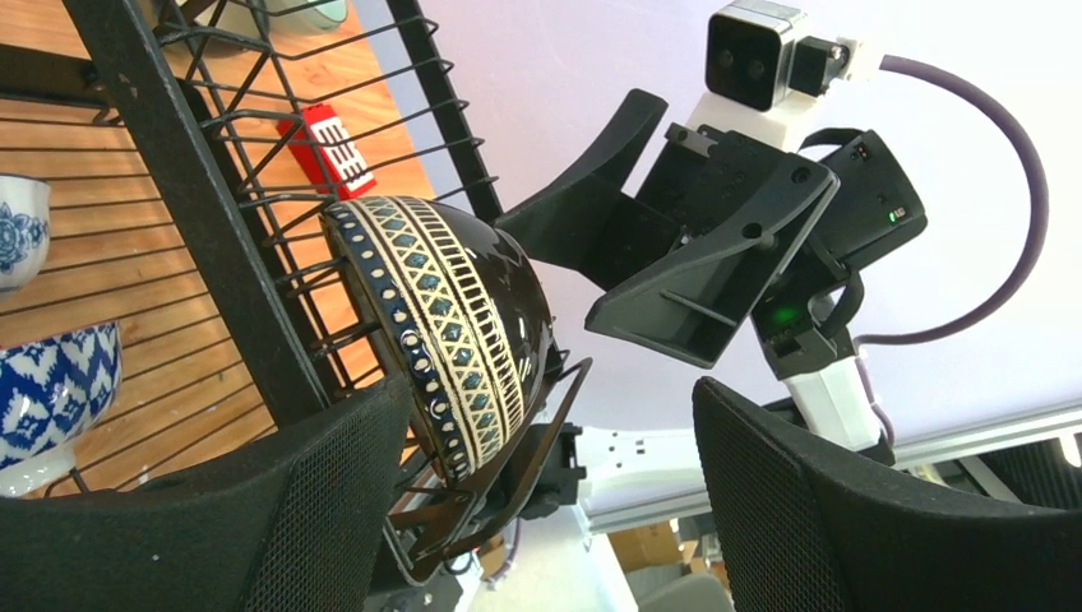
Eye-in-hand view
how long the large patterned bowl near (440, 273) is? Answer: 3.4 inches
